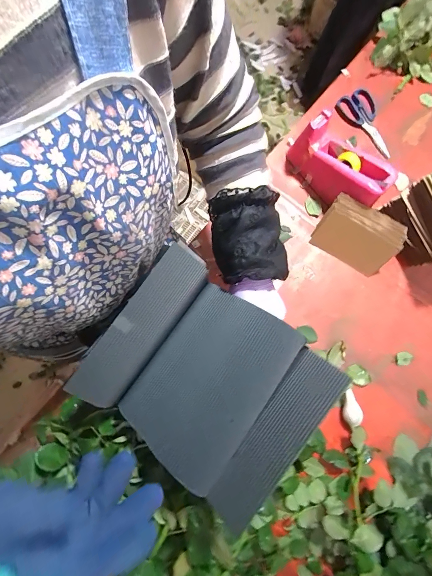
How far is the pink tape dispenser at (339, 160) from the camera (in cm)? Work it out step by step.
Endpoints: (301, 134), (376, 201)
True size ≈ 19.6 cm
Apparent size = sqrt((376 - 301)^2 + (201 - 134)^2) = 101 px
Focal length ≈ 280 px
Distance from the camera = focal length * true size / apparent size = 280 * 19.6 / 101 = 54.3 cm
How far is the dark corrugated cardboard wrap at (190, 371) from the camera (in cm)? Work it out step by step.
Endpoints: (114, 319), (295, 460)
True size ≈ 28.2 cm
Apparent size = sqrt((295 - 114)^2 + (460 - 319)^2) = 229 px
Distance from the camera = focal length * true size / apparent size = 280 * 28.2 / 229 = 34.5 cm
